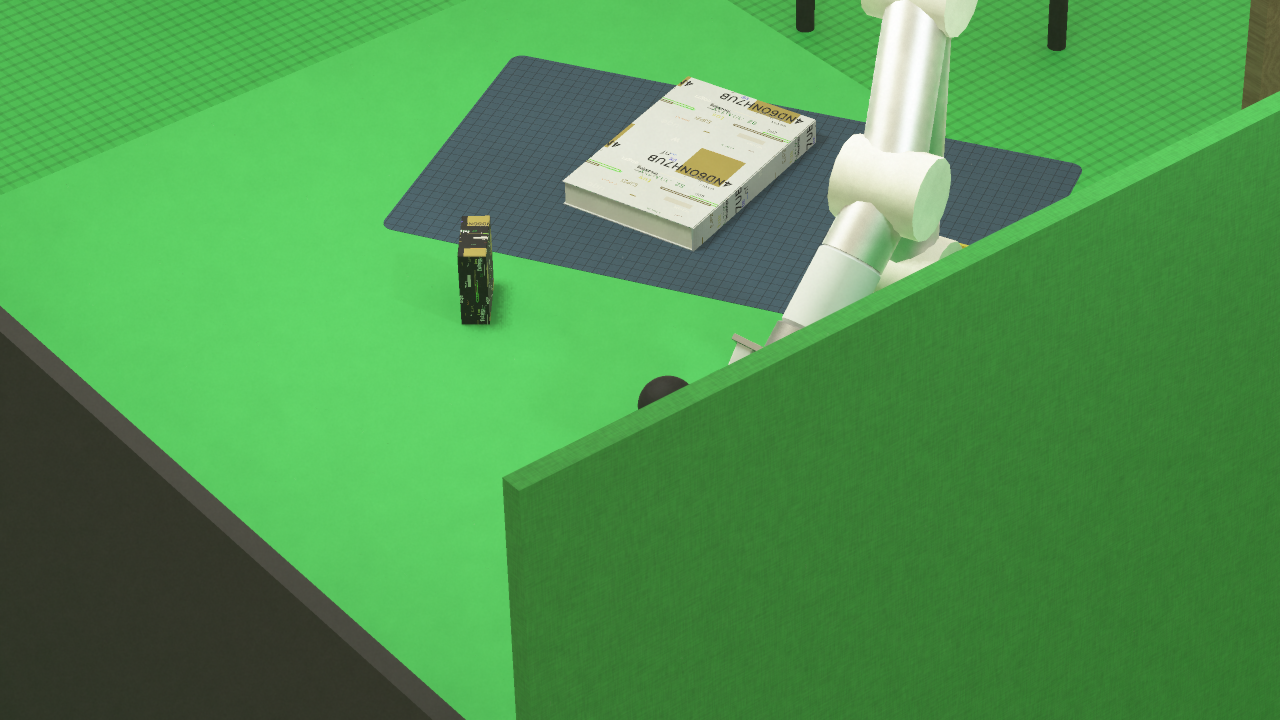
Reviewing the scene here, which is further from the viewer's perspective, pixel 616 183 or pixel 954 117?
pixel 954 117

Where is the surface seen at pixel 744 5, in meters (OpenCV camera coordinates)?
(0.160, -0.542, 5.739)

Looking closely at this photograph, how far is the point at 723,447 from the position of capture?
2.764 m

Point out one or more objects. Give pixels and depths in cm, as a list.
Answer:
- box (475, 270): 362.9 cm

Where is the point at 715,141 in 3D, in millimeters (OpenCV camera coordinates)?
(78, -225, 3866)

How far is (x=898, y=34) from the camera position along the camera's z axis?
3.221 m

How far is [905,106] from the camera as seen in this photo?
3206 millimetres

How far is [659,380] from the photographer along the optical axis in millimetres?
3497

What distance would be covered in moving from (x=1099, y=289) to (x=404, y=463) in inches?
31.54

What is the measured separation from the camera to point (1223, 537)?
3.259 m

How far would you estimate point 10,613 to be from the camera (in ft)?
11.850

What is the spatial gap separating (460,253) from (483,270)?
0.028m

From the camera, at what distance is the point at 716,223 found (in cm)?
378.0

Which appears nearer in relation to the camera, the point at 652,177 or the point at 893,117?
the point at 893,117

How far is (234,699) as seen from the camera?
3.232 meters

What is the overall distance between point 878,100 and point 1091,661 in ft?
1.689

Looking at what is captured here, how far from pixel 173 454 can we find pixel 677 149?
0.660 metres

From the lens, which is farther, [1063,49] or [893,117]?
[1063,49]
